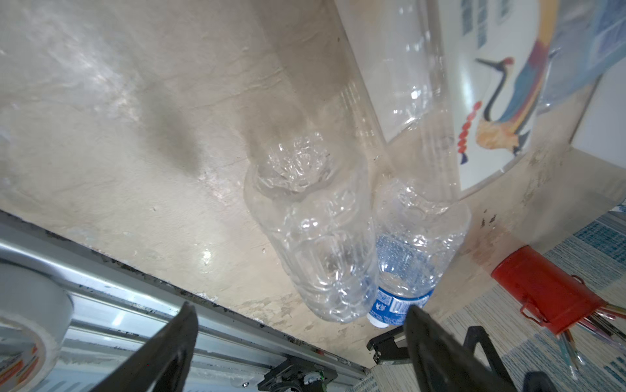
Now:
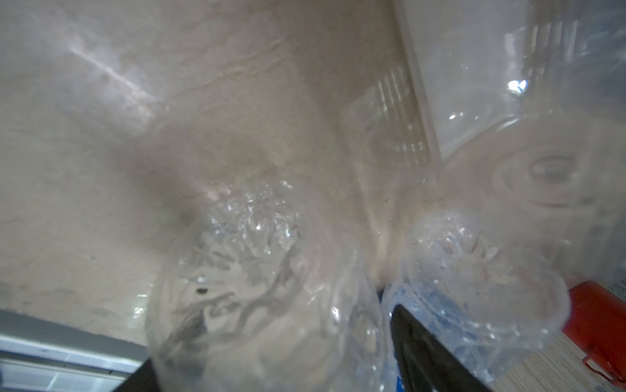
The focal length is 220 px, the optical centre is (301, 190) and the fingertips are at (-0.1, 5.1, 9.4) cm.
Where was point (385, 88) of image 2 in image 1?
[345, 95]
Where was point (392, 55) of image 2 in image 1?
[348, 75]
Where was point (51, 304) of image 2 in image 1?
[121, 245]
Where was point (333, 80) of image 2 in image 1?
[313, 91]
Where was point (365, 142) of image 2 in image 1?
[335, 130]
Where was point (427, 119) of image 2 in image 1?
[373, 114]
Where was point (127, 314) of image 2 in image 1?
[170, 257]
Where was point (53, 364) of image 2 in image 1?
[115, 301]
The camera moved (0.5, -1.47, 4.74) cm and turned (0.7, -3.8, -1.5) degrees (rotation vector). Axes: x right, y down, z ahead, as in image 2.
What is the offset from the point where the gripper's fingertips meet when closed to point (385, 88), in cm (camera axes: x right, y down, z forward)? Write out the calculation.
Match in image 1: (345, 95)
Lens distortion: small
Corrected for the turn = (345, 95) rotated by (-0.7, 3.8, 1.5) degrees = (363, 98)
Shift in x = 363 - 385 = -22 px
Pixels from centre = 363 - 301 = 62 px
Depth = (focal length × move right - pixels from centre × move ahead) / shift = (220 × 0.5 - 62 × 4.74) / (-22) = (110 - 293.88) / (-22) = -183.88 / (-22) = 8.4 cm
Right of the camera ≈ 3.2 cm
Down from the camera ≈ -3.6 cm
Offset = (right, down, depth) - fingertips = (3.2, -3.6, 8.4) - (-0.1, 5.1, 9.4) = (3.3, -8.7, -1.0) cm
Between the fingers? no
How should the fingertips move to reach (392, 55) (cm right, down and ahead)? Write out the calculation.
Match in image 1: (348, 75)
Lens distortion: small
Corrected for the turn = (348, 75) rotated by (-0.7, 3.8, 1.5) degrees = (366, 78)
Shift in x = 366 - 392 = -26 px
Pixels from centre = 366 - 301 = 65 px
Depth = (focal length × move right - pixels from centre × move ahead) / shift = (220 × 0.5 - 65 × 4.74) / (-26) = (110 - 308.1) / (-26) = -198.1 / (-26) = 7.6 cm
Right of the camera ≈ 3.2 cm
Down from the camera ≈ -4.4 cm
Offset = (right, down, depth) - fingertips = (3.2, -4.4, 7.6) - (-0.1, 5.1, 9.4) = (3.3, -9.5, -1.8) cm
Between the fingers? no
